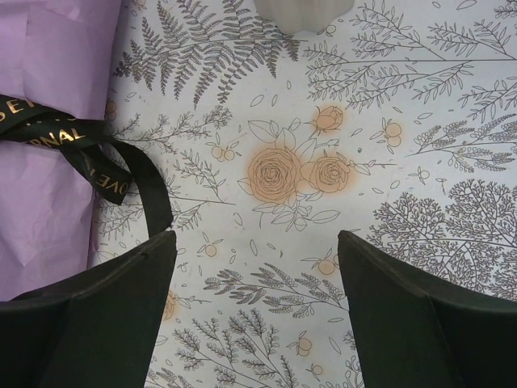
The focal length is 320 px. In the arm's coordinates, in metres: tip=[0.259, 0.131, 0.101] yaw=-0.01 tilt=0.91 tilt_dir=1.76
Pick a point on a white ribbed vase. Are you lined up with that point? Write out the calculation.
White ribbed vase: at (293, 16)
Where the gripper would land, going straight down: (286, 225)
Error right in the picture: about 0.009 m
Error up in the picture: about 0.139 m
Picture right, in the arm's axes = (cos(yaw), sin(yaw)) = (cos(-0.01), sin(-0.01)) = (1.000, -0.010)
Picture up, in the arm's axes = (-sin(yaw), cos(yaw)) = (0.010, 1.000)
Move = error right * picture right + error up * picture up = 0.009 * (1.000, -0.010) + 0.139 * (0.010, 1.000) = (0.010, 0.139) m
Target = tip + move = (0.259, 0.131) + (0.010, 0.139) = (0.269, 0.270) m
Length of the move = sqrt(0.010^2 + 0.139^2) = 0.139 m
Lined up (within 0.02 m)? 0.139 >= 0.02, so no
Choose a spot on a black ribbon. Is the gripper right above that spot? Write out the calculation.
Black ribbon: at (29, 123)
Where the gripper would land, going straight down: (286, 225)
Error right in the picture: about -0.159 m
Error up in the picture: about 0.068 m
Picture right, in the arm's axes = (cos(yaw), sin(yaw)) = (cos(-0.01), sin(-0.01)) = (1.000, -0.010)
Picture up, in the arm's axes = (-sin(yaw), cos(yaw)) = (0.010, 1.000)
Move = error right * picture right + error up * picture up = -0.159 * (1.000, -0.010) + 0.068 * (0.010, 1.000) = (-0.158, 0.070) m
Target = tip + move = (0.259, 0.131) + (-0.158, 0.070) = (0.101, 0.201) m
Length of the move = sqrt((-0.158)^2 + 0.070^2) = 0.173 m
Lined up (within 0.02 m)? 0.173 >= 0.02, so no
